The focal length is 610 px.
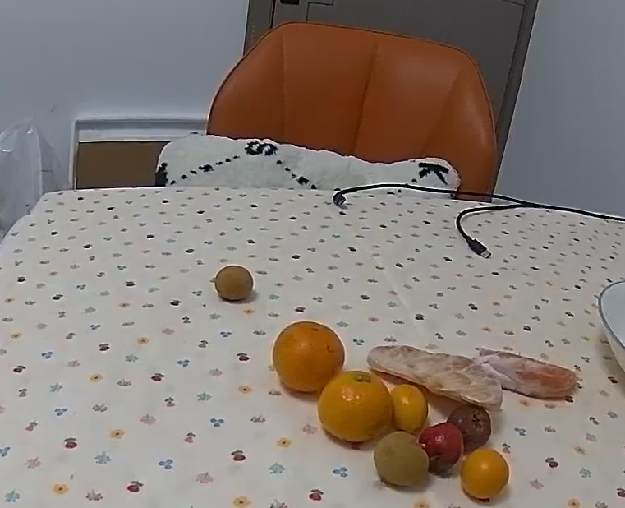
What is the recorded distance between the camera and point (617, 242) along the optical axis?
2.241ft

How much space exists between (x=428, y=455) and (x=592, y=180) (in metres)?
1.450

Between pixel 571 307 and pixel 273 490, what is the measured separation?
0.337 m

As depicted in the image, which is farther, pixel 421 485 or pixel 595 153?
pixel 595 153

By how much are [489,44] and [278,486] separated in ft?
6.089

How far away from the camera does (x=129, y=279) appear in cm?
45.2

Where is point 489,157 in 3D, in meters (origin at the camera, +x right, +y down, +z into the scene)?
(0.280, -0.163, 0.953)

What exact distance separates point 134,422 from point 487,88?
185.3 cm

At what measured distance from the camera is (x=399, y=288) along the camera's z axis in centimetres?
48.7

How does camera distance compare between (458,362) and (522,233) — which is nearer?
(458,362)

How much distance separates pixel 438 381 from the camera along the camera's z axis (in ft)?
1.115

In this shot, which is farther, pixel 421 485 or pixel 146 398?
pixel 146 398

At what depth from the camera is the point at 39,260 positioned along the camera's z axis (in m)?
0.469

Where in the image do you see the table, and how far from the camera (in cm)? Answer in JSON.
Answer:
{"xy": [101, 407], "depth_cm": 32.0}

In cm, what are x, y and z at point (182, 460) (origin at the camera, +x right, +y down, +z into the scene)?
(-6.7, 10.2, 29.1)

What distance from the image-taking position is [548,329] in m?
0.459

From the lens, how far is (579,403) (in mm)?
376

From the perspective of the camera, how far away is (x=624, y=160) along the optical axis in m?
1.403
